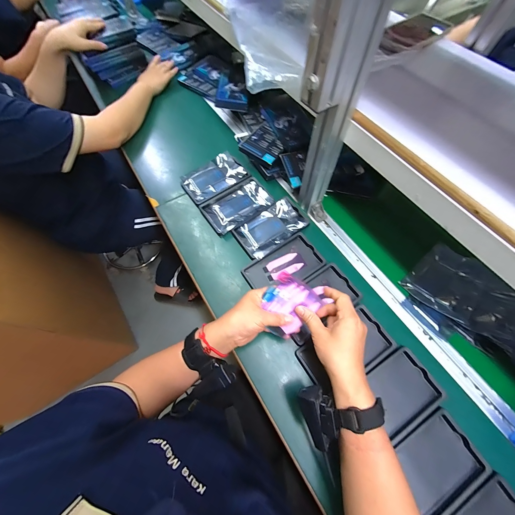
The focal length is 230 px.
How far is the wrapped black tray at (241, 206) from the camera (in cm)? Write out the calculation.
Endpoints: (209, 223), (265, 190)
True size ≈ 15.5 cm
Apparent size = sqrt((265 - 209)^2 + (223 - 190)^2) = 65 px
Depth = focal length * true size / apparent size = 230 * 15.5 / 65 = 54.8 cm
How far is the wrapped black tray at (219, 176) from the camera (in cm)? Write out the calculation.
Endpoints: (188, 195), (238, 163)
True size ≈ 15.1 cm
Apparent size = sqrt((238 - 188)^2 + (195 - 163)^2) = 59 px
Depth = focal length * true size / apparent size = 230 * 15.1 / 59 = 58.9 cm
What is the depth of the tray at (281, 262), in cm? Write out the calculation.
Endpoints: (249, 286), (314, 248)
True size ≈ 15.8 cm
Apparent size = sqrt((314 - 249)^2 + (286 - 248)^2) = 75 px
Depth = focal length * true size / apparent size = 230 * 15.8 / 75 = 48.5 cm
